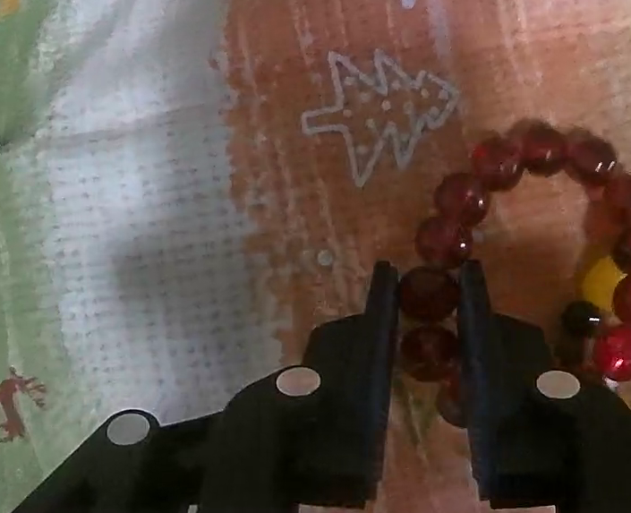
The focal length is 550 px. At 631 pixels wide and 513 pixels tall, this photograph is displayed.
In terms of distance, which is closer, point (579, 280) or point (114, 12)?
point (579, 280)

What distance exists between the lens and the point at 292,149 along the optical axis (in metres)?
0.14

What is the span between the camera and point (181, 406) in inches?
5.69

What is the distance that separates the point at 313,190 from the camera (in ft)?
0.47

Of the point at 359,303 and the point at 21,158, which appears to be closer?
the point at 359,303

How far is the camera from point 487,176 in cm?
12.9

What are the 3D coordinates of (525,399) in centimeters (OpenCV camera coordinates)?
(2.9, 2.2, 7.4)

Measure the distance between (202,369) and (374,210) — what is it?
62 mm

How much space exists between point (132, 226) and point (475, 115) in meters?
0.10

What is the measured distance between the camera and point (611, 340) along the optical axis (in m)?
0.12

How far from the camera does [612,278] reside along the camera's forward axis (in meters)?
0.12

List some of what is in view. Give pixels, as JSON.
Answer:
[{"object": "dark red bead bracelet", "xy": [541, 143]}]

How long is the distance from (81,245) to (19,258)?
0.03 meters

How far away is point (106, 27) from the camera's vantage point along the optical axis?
16.5cm

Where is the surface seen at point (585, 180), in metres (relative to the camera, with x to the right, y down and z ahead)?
(0.067, -0.018, 0.125)

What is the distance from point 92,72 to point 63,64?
0.055 feet

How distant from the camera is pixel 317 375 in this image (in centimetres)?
8.3
